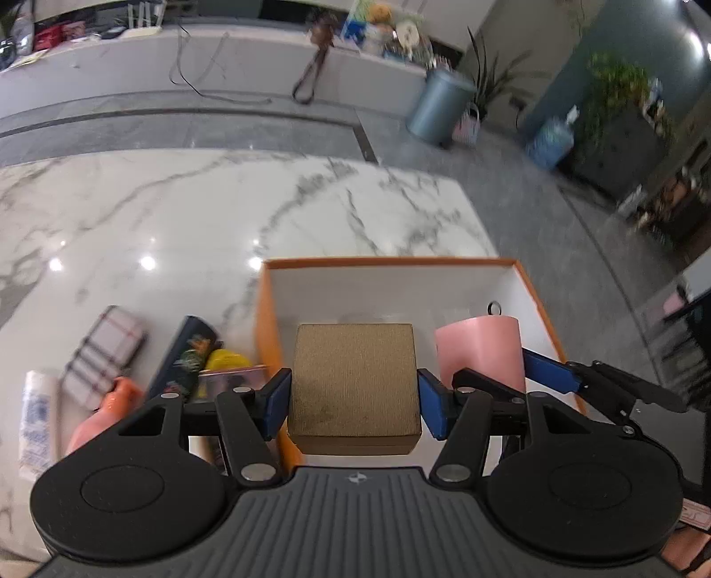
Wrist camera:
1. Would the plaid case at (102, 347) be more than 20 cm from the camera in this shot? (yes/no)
yes
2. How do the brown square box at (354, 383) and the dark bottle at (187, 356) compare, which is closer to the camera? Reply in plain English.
It looks like the brown square box is nearer.
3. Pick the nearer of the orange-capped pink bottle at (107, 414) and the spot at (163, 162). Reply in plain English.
The orange-capped pink bottle at (107, 414) is nearer the lens.
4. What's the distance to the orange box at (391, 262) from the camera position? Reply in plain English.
Looks like 30.1 cm.
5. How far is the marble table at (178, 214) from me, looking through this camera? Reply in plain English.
38.5 cm or so.
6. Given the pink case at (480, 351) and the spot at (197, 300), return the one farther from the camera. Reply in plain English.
My answer is the spot at (197, 300).
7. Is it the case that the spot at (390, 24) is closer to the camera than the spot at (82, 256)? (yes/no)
no
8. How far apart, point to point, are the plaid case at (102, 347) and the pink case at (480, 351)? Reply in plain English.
Around 32.7 cm, point to point.
